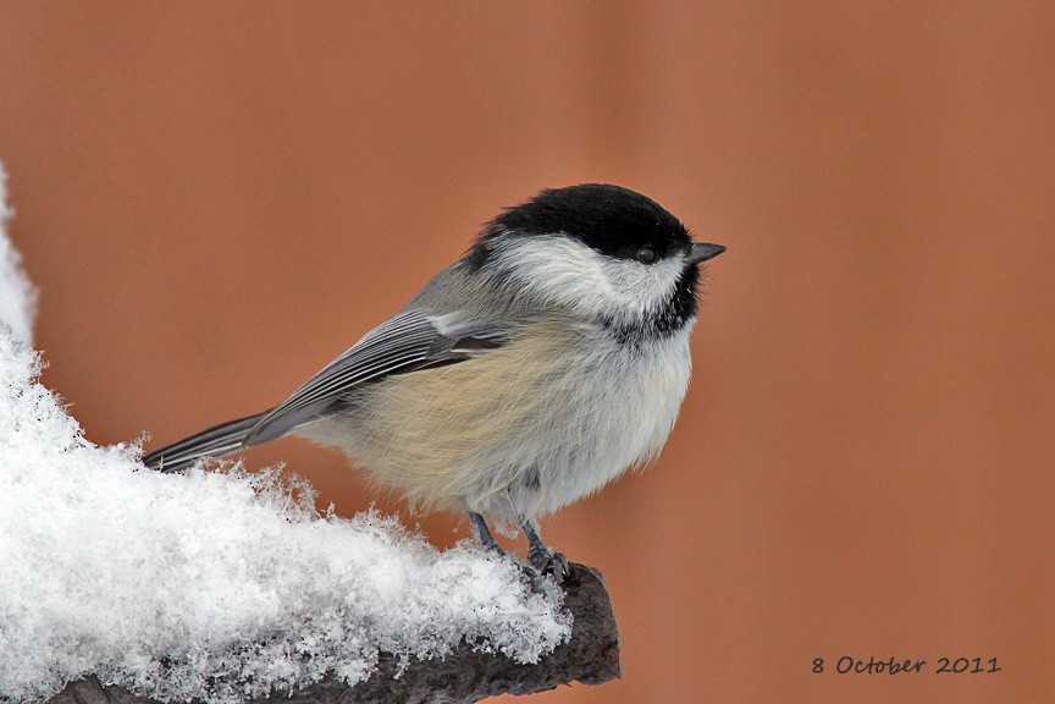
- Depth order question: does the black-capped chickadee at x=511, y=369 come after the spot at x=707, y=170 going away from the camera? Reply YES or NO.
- NO.
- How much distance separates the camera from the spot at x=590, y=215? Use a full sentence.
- The depth at the spot at x=590, y=215 is 11in.
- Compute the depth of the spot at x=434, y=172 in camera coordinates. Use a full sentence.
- The z-distance from the camera to the spot at x=434, y=172 is 12in.
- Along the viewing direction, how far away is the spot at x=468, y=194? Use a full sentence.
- From where the picture was taken, the spot at x=468, y=194 is about 12in away.
